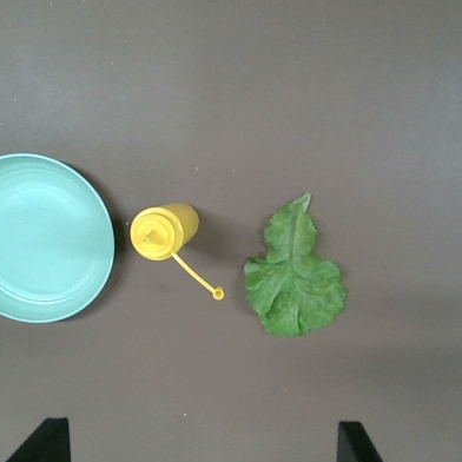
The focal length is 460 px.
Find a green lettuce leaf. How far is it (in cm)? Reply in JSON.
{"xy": [295, 286], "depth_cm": 54.6}
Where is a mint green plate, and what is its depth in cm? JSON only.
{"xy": [30, 239], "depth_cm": 54.7}
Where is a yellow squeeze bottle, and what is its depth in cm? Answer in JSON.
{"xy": [160, 228], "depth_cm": 39.4}
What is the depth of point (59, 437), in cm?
14.2
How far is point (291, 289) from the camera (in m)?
0.546
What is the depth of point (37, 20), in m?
0.506
